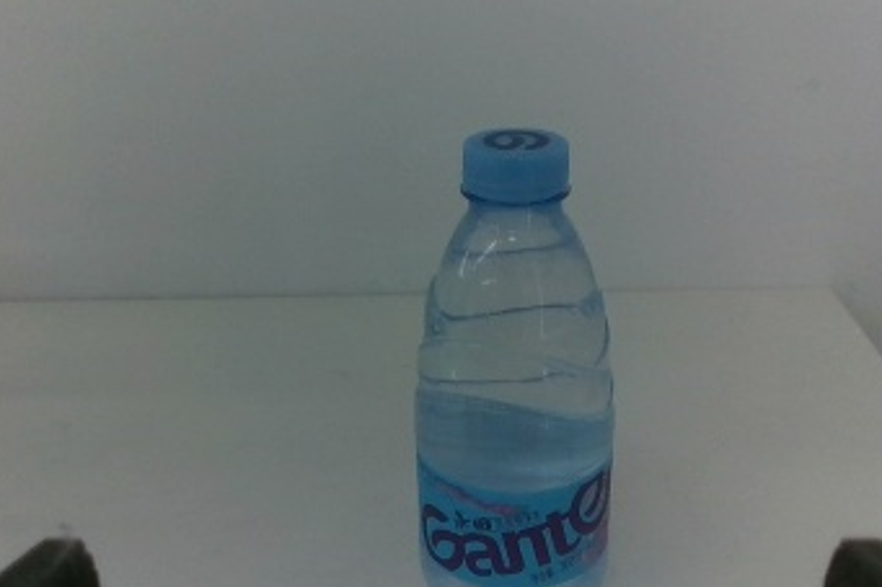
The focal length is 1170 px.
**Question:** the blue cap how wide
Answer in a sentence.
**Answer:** The width of the blue cap is 3.0 centimetres.

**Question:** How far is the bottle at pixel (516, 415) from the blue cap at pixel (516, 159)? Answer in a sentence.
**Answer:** Going straight from the bottle at pixel (516, 415) to the blue cap at pixel (516, 159) covers 7.9 centimetres.

